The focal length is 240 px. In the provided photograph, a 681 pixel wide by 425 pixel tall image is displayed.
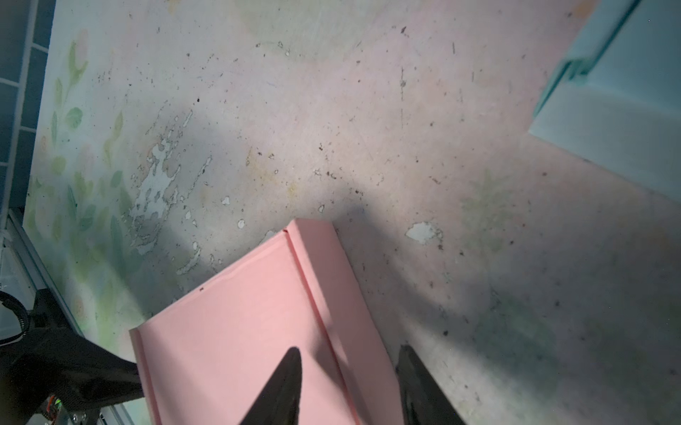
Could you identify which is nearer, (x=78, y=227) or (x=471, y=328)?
(x=471, y=328)

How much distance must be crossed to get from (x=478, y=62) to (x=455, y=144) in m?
0.037

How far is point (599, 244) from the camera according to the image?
0.096m

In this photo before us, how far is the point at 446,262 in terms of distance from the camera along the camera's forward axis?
120 millimetres

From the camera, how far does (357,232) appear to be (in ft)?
0.459

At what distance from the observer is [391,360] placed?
0.132 m

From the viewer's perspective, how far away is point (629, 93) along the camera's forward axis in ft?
0.205

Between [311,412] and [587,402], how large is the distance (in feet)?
0.375

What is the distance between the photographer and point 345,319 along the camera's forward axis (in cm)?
11.0

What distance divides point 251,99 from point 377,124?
102 millimetres

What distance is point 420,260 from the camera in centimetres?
12.5

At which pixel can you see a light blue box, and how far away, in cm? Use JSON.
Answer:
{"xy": [608, 122], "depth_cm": 7.3}

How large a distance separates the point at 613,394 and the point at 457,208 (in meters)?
0.090

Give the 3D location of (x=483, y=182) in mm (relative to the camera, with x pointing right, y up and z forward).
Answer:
(64, 18, 113)

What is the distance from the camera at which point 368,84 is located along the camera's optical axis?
0.137 metres

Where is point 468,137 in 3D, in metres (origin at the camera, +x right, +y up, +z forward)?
(0.058, 0.038, 0.115)

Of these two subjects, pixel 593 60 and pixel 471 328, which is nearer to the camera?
pixel 593 60

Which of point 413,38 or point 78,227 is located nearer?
point 413,38
